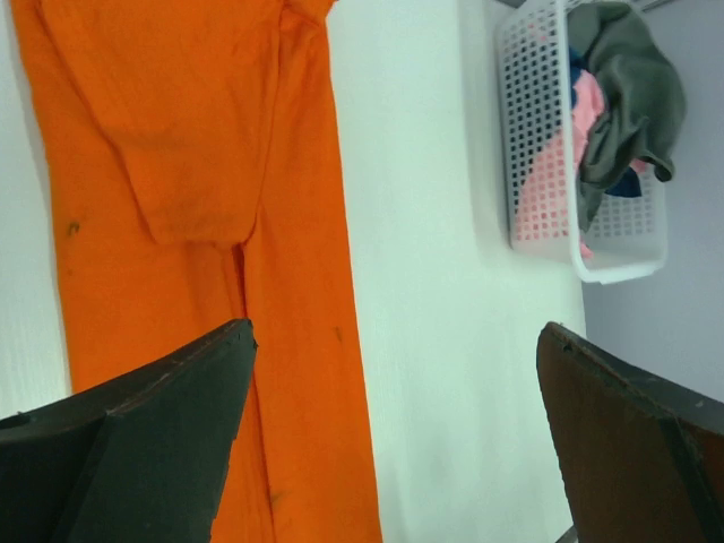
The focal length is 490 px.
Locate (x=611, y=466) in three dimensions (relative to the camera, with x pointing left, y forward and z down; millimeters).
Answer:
(-50, 94, 39)

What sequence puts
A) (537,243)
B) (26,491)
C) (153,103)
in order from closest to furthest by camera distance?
(26,491) → (153,103) → (537,243)

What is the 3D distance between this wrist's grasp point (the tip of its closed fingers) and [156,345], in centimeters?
23.3

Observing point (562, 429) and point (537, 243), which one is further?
point (537, 243)

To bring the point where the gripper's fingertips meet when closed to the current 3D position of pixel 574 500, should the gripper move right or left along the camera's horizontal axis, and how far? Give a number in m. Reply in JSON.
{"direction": "right", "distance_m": 0.042}

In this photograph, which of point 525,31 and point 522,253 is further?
point 522,253

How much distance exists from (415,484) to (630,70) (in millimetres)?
552

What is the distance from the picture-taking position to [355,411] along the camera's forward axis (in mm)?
430

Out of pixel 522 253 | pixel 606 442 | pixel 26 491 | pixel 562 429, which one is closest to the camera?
pixel 26 491

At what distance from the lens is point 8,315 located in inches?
11.23

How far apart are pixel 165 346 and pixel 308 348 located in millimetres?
111

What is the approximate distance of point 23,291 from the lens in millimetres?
290

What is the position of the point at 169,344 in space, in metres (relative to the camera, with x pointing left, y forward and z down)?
(0.129, 0.335, 0.049)

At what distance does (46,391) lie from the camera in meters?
0.29

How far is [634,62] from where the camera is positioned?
591 millimetres

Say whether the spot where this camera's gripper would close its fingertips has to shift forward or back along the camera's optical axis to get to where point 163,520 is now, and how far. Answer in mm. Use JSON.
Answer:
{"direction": "back", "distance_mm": 54}

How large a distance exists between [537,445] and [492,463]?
95mm

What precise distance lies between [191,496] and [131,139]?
10.90 inches

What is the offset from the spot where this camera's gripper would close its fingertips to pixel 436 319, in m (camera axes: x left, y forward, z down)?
(-0.068, 0.350, 0.030)

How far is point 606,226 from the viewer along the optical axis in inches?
26.83

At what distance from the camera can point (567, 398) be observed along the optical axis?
0.12 metres

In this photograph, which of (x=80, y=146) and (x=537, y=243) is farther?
(x=537, y=243)

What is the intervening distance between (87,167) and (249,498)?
0.835 ft

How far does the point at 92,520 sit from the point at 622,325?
2.582 feet

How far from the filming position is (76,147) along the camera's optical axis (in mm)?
306

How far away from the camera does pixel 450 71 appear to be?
0.53 metres

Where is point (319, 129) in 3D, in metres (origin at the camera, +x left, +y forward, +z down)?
(0.035, 0.413, -0.119)
